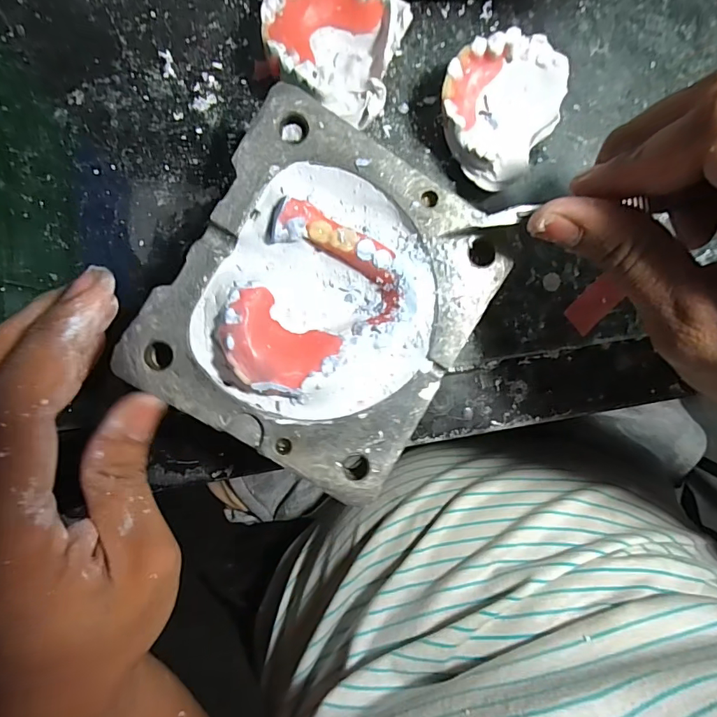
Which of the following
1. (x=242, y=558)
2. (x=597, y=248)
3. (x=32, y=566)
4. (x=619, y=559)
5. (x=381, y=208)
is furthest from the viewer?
(x=242, y=558)

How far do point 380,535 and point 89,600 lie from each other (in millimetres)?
187

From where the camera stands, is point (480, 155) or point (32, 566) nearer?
point (32, 566)

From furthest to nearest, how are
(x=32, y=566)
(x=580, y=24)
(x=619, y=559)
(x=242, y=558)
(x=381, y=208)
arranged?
(x=242, y=558)
(x=619, y=559)
(x=580, y=24)
(x=381, y=208)
(x=32, y=566)

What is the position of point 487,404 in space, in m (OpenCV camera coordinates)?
(0.066, 0.023, 0.234)

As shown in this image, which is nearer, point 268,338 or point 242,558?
point 268,338

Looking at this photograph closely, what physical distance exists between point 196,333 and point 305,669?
9.08 inches

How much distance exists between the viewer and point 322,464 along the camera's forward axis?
179 millimetres

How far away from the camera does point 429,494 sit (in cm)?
29.8

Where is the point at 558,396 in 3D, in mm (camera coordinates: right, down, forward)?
(104, 20, 241)

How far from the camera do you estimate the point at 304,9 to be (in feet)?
0.627

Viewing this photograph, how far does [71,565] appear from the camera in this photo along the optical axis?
0.433 ft

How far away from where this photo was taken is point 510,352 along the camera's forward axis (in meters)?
0.234

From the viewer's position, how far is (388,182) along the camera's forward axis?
7.00 inches

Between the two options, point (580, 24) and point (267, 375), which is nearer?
point (267, 375)

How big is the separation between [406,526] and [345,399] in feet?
0.475

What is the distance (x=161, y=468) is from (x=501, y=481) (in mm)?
204

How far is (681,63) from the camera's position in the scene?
23.8 centimetres

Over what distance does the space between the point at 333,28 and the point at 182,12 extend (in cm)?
6.9

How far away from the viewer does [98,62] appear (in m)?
0.194

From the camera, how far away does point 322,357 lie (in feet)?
0.577

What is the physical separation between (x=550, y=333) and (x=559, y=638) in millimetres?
151

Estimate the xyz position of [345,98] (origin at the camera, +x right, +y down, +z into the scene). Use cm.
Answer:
(-0.6, -11.0, 19.1)
